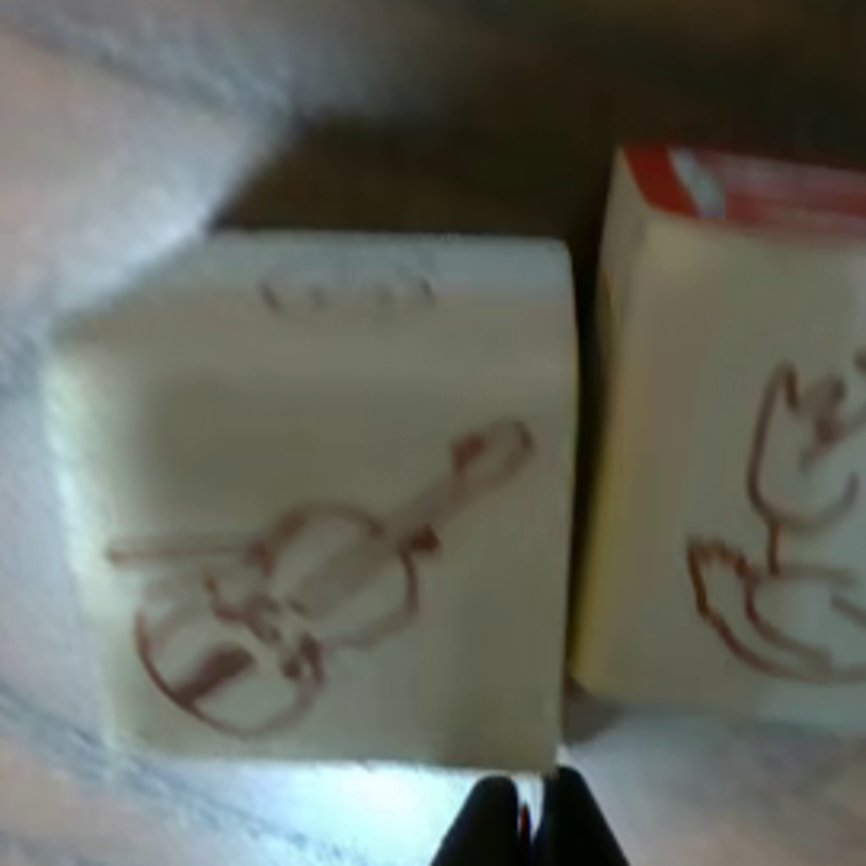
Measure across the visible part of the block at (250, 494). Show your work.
Actual size ≈ 3.0 cm
Edge pixels: (60, 487), (571, 506)
Apparent size = √((571 − 60)² + (506 − 487)²) = 511 px
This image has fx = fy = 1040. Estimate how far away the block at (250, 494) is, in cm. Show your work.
Distance from the camera = focal length × actual size ÷ apparent size = 1040 × 3.0 ÷ 511 = 6.1 cm
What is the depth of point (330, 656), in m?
0.065
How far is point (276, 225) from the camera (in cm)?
8.4
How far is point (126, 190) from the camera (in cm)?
8.3
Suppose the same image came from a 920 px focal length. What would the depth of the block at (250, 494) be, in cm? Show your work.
Distance from the camera = focal length × actual size ÷ apparent size = 920 × 3.0 ÷ 511 = 5.4 cm
